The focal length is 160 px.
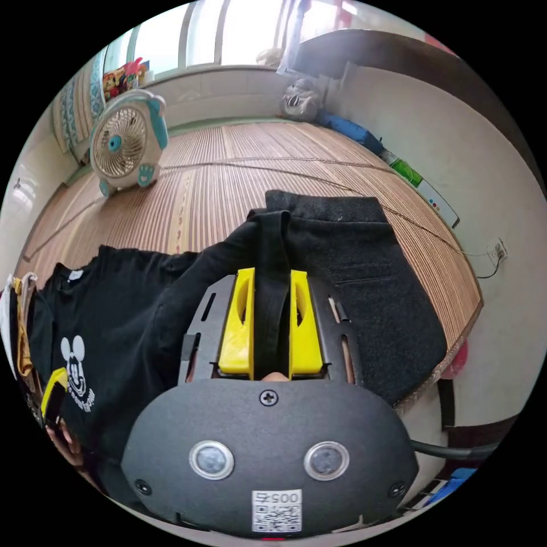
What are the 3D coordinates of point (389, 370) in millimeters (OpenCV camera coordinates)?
(179, 149, 186)

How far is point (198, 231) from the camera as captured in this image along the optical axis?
324mm

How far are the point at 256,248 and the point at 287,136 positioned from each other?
904 millimetres

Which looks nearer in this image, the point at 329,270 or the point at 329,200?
the point at 329,270

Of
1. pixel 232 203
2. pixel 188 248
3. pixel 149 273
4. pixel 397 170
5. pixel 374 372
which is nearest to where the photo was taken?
pixel 374 372

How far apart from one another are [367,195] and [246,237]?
1.610 feet

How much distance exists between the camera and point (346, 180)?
495mm

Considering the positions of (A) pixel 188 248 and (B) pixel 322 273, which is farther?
(A) pixel 188 248

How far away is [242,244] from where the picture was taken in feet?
0.764

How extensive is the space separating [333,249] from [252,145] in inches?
27.08

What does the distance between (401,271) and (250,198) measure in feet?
1.300

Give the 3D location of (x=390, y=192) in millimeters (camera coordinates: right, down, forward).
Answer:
(477, -347, 510)

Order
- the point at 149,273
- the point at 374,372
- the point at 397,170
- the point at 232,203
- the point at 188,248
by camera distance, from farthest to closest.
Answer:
the point at 397,170
the point at 232,203
the point at 188,248
the point at 149,273
the point at 374,372

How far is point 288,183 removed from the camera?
1.415ft

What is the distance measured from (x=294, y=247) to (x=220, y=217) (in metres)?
0.207

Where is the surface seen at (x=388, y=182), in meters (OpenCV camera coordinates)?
(0.531, -0.441, 0.563)

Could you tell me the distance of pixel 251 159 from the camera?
1.672 feet

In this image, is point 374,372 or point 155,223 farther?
point 155,223

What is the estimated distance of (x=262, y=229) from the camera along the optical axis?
24.5 cm

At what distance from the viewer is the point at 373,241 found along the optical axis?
11.51 inches

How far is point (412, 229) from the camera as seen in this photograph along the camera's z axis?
0.416 m

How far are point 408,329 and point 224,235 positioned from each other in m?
0.407

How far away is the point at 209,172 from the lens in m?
0.443
